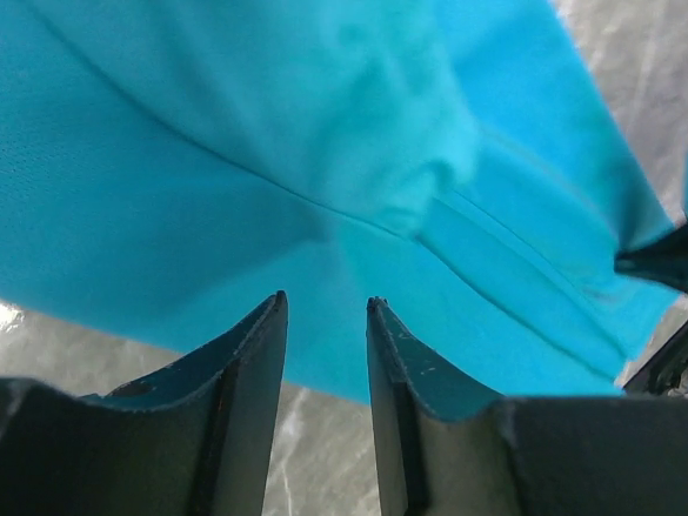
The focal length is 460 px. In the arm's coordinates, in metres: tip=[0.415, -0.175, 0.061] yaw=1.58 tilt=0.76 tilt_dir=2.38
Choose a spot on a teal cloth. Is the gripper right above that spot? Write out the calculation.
Teal cloth: at (200, 140)
Going straight down, the gripper lands at: (263, 258)
Error right in the image ≈ -0.021 m
Error up in the image ≈ 0.049 m
Image right, in the arm's axes = (cos(yaw), sin(yaw)) = (cos(1.58), sin(1.58)) = (-0.009, 1.000)
Image up, in the arm's axes = (-sin(yaw), cos(yaw)) = (-1.000, -0.009)
Move = error right × image right + error up × image up = -0.021 × (-0.009, 1.000) + 0.049 × (-1.000, -0.009) = (-0.049, -0.021) m
Goal = tip + move = (0.415, -0.175) + (-0.049, -0.021) = (0.366, -0.196) m
Length of the move = √((-0.049)² + (-0.021)²) = 0.053 m
Lined up (within 0.02 m)? 0.053 ≥ 0.02, so no
